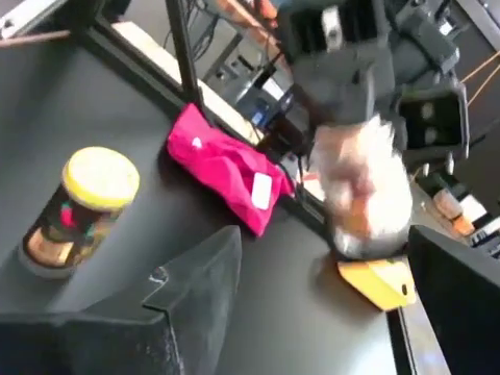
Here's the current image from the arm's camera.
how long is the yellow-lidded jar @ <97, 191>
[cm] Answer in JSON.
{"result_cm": 12.1}

